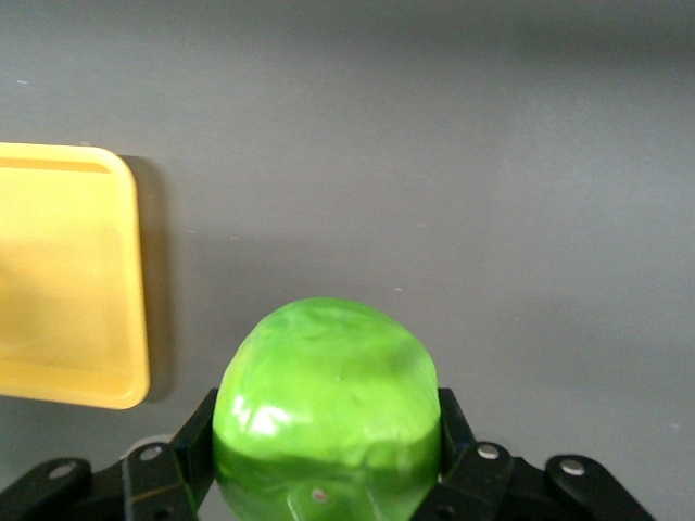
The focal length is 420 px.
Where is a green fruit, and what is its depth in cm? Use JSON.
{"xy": [327, 417], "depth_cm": 11.2}
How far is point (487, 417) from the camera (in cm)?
41.4
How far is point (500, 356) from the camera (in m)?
0.399
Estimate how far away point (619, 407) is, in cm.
39.5
